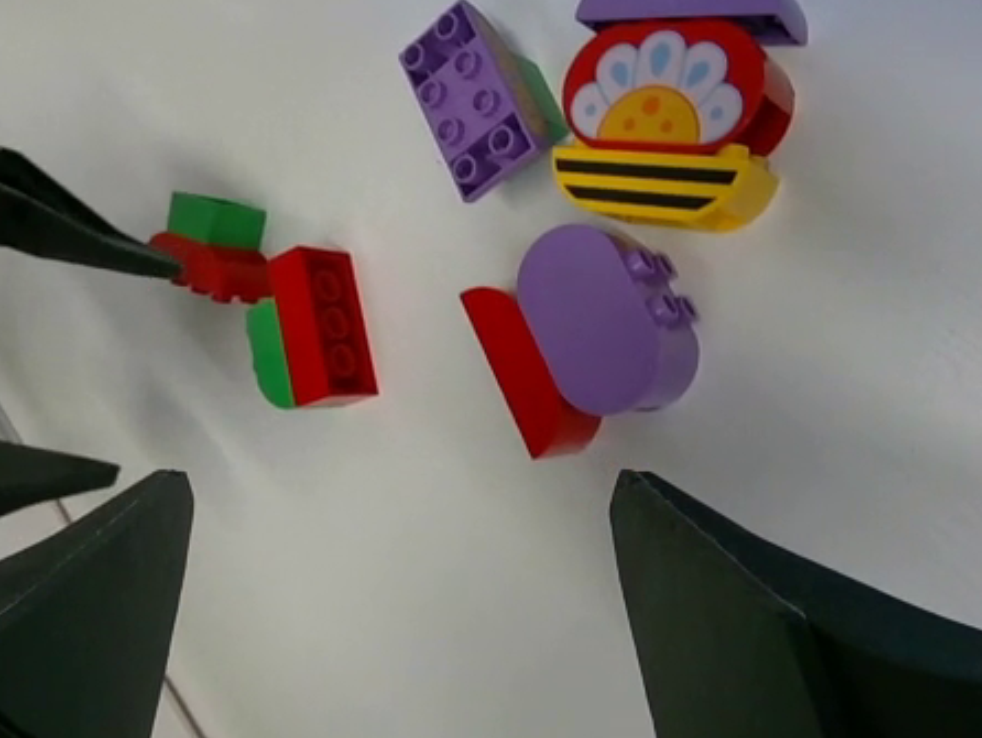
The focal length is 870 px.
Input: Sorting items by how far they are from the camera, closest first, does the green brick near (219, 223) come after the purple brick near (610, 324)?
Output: Yes.
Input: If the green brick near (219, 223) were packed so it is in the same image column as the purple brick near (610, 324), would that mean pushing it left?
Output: No.
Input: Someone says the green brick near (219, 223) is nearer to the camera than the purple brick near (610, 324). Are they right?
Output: No.
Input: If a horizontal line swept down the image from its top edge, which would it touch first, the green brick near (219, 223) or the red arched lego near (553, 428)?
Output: The green brick.
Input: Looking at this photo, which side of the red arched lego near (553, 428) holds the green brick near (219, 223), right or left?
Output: Left.
